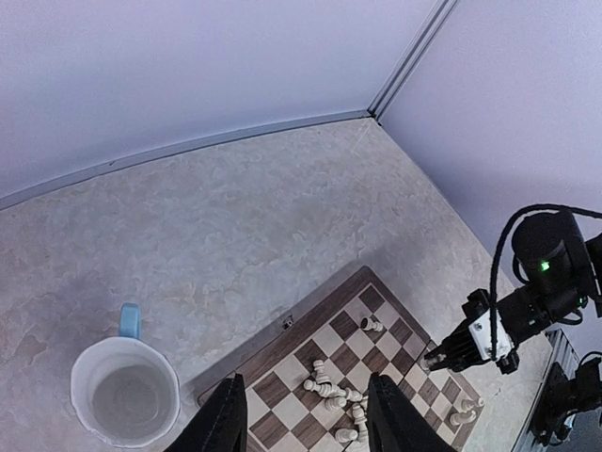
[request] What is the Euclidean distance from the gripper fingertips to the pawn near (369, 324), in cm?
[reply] That's about 31.5 centimetres.
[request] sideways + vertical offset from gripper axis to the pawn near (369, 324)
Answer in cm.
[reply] Go 8.2 centimetres right and 19.2 centimetres down.
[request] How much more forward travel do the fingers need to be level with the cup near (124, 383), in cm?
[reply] I'd say 11.1 centimetres.
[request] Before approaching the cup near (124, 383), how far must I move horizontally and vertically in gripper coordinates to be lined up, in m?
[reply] Shift 0.173 metres left and 0.167 metres down.
